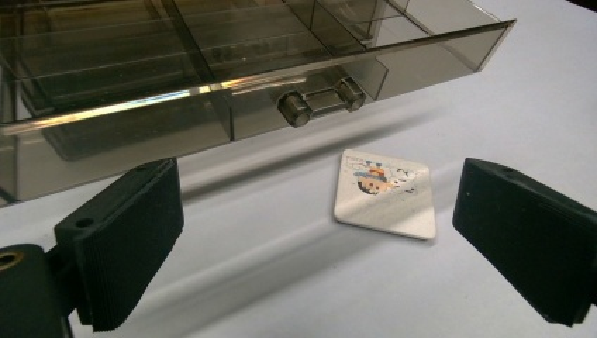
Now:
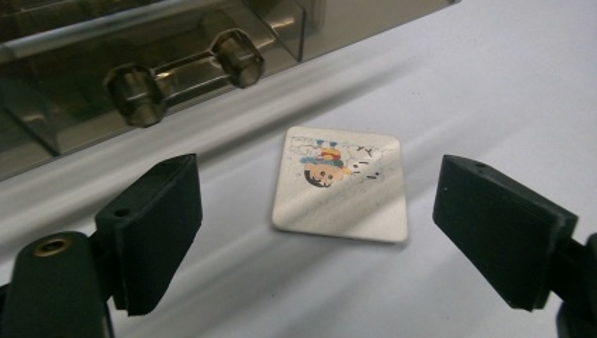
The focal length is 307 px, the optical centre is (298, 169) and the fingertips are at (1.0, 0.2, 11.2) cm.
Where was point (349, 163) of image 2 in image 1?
[391, 179]
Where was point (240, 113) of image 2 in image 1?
[306, 136]
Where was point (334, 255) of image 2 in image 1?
[380, 244]
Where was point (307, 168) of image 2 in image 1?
[359, 179]
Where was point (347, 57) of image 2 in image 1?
[386, 103]
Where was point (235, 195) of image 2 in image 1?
[304, 193]
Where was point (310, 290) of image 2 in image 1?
[362, 267]
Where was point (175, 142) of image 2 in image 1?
[254, 152]
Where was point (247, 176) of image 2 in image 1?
[312, 181]
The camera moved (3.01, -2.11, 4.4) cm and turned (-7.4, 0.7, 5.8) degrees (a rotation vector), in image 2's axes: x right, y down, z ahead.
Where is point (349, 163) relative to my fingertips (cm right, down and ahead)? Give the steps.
In image 1: (391, 179)
Lens distortion: small
With the camera's turn undone = (391, 179) rotated by (7.4, -0.7, -5.8) degrees = (386, 130)
Disparity in x = 386 − 349 = 37 px
Pixels from centre = 386 − 298 = 88 px
Depth = (focal length × move right − pixels from centre × move ahead) / disparity = (307 × 3.01 − 88 × 4.4) / 37 = (924.07 − 387.2) / 37 = 536.87 / 37 = 14.5 cm
Right of the camera = (x − centre x) × depth / focal length = (349 − 298) × 14.5 / 307 = 2.4 cm
Down from the camera = (y − centre y) × depth / focal length = (163 − 169) × 14.5 / 307 = -0.3 cm
Offset = (right, down, depth) − fingertips = (2.4, -0.3, 14.5) − (1.0, 0.2, 11.2) = (1.4, -0.5, 3.3) cm
Would closing now pinch that exact spot? no
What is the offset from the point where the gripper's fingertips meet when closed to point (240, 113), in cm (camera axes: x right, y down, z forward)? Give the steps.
In image 1: (306, 136)
Lens distortion: small
With the camera's turn undone = (306, 136) rotated by (7.4, -0.7, -5.8) degrees = (297, 95)
Disparity in x = 297 − 240 = 57 px
Pixels from centre = 297 − 298 = -1 px
Depth = (focal length × move right − pixels from centre × move ahead) / disparity = (307 × 3.01 − (-1) × 4.4) / 57 = (924.07 − (-4.4)) / 57 = 928.47 / 57 = 16.3 cm
Right of the camera = (x − centre x) × depth / focal length = (240 − 298) × 16.3 / 307 = -3.1 cm
Down from the camera = (y − centre y) × depth / focal length = (113 − 169) × 16.3 / 307 = -3.0 cm
Offset = (right, down, depth) − fingertips = (-3.1, -3.0, 16.3) − (1.0, 0.2, 11.2) = (-4.1, -3.2, 5.1) cm
Would closing now pinch that exact spot? no
